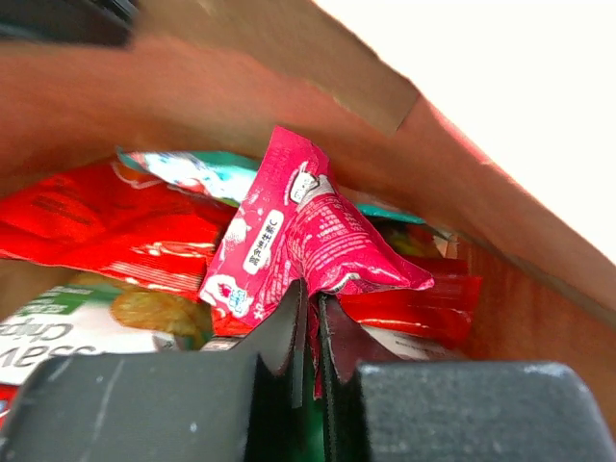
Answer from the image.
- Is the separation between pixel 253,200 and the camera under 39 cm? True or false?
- true
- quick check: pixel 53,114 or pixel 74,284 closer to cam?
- pixel 53,114
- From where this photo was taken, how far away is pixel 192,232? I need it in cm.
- 20.2 cm
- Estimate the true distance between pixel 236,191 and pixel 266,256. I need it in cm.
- 4.3 cm
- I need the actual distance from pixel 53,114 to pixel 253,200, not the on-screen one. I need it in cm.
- 10.2 cm
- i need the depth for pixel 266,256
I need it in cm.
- 17.4 cm
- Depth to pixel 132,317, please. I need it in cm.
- 20.0 cm
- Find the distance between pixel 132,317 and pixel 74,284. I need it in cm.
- 5.5 cm
